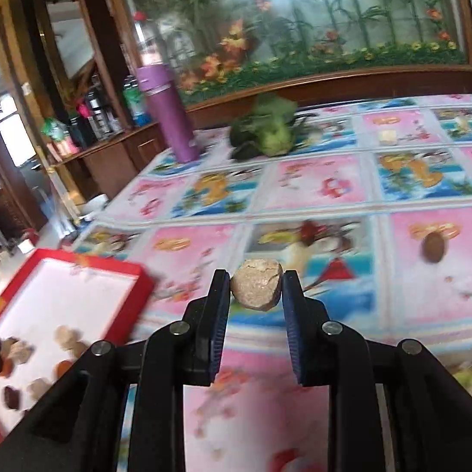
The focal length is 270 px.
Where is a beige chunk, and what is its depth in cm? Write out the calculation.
Pixel: (254, 283)
Endpoints: (253, 309), (258, 259)
Size in pixels = sqrt((258 - 253)^2 + (309 - 259)^2) = 50 px
True size ≈ 2.3 cm
Distance from the camera = focal length * true size / size in pixels = 270 * 2.3 / 50 = 12.4 cm
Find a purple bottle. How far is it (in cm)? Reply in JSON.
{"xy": [156, 81], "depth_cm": 44.5}
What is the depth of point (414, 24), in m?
0.898
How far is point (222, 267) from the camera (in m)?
0.255
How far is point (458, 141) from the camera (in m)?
0.319
